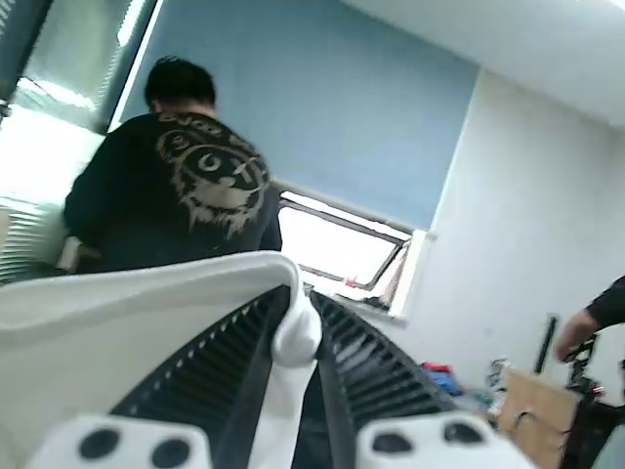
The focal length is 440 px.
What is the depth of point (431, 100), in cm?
204.2
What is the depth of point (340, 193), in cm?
194.8
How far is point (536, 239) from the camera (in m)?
2.160
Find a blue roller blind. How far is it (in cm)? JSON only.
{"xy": [353, 105], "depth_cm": 197.1}
